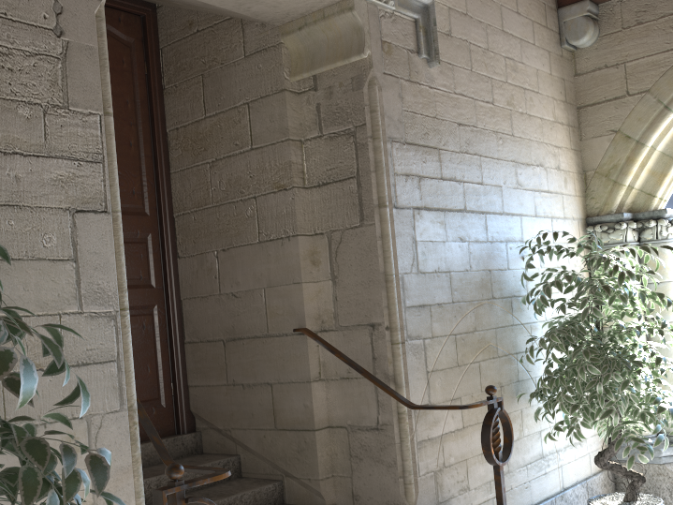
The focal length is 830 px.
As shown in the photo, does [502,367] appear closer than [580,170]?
Yes

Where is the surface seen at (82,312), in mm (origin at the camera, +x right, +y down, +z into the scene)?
(-668, 157, 2151)

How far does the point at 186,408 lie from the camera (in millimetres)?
3875

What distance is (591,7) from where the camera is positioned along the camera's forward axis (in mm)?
4789

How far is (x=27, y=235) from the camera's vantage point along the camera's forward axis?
2.05m

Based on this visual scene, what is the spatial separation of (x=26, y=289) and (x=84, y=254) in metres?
0.20

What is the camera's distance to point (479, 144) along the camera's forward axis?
13.0 feet

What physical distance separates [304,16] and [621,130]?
87.1 inches

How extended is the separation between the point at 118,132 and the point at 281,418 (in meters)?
1.50

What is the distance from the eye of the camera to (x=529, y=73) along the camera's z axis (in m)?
4.49

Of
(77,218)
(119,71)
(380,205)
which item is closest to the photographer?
(77,218)

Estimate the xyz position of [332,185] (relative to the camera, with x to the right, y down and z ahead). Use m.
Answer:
(-0.02, -0.28, 3.47)

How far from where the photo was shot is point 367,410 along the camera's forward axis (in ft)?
11.0

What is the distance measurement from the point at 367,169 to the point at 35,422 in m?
1.78

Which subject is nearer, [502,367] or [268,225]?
[268,225]

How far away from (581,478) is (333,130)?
2.39 m

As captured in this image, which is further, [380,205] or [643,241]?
[643,241]

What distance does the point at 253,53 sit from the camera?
143 inches

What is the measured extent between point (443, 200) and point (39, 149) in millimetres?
1970

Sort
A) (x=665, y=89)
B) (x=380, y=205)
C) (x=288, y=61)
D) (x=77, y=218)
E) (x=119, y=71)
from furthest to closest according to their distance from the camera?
(x=665, y=89) → (x=119, y=71) → (x=288, y=61) → (x=380, y=205) → (x=77, y=218)

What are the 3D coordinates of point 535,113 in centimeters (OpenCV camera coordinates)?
(106, -73, 450)

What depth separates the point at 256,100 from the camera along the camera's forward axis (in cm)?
362

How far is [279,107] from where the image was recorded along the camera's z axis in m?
3.54
